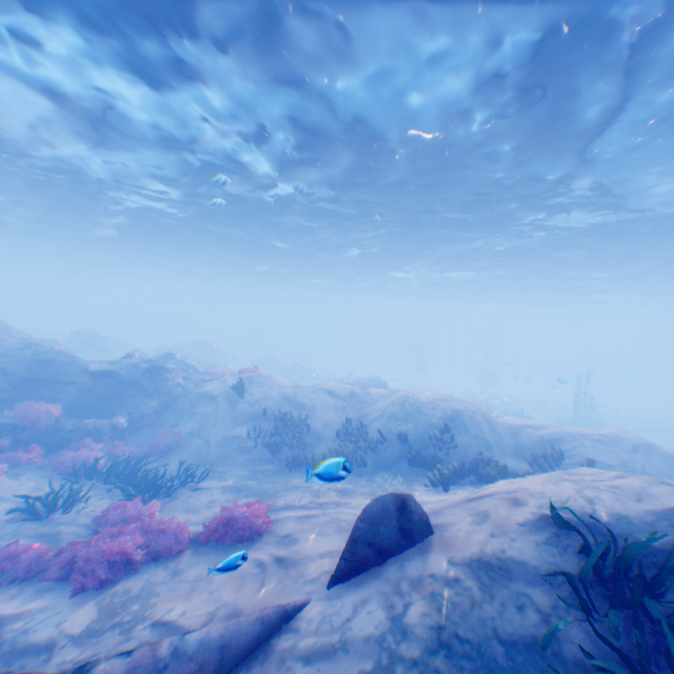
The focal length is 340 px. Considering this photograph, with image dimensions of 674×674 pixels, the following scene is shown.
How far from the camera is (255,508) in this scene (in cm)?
754

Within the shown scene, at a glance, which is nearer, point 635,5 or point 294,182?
point 635,5

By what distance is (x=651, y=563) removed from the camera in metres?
4.06

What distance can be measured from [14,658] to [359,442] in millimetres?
10056

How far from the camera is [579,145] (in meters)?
12.0

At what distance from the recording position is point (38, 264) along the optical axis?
45.9 m

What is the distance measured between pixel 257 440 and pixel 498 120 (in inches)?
578

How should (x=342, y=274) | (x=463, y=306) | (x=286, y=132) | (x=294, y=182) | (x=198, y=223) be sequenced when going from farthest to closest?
(x=463, y=306) > (x=342, y=274) > (x=198, y=223) > (x=294, y=182) > (x=286, y=132)

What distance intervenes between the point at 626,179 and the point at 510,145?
5.95m

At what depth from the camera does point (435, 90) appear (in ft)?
32.3

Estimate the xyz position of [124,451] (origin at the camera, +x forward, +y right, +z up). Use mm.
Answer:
(13055, -8220, -4426)

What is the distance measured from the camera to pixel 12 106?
12.0 m

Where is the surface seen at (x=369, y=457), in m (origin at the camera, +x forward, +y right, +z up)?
(12.25, 1.17, -4.38)

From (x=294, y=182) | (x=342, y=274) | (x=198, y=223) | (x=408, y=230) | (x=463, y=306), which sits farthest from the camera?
(x=463, y=306)

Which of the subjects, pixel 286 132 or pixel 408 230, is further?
pixel 408 230

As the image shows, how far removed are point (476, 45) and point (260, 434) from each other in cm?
1448

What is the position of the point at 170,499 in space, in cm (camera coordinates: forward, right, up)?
(1032, -511, -498)

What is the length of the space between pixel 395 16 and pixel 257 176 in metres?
9.69

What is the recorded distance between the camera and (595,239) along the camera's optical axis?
2117 centimetres

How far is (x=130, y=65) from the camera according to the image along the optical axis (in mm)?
9742

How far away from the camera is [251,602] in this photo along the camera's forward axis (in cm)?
506

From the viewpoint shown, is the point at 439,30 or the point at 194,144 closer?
the point at 439,30

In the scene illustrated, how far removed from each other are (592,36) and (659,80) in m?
2.85
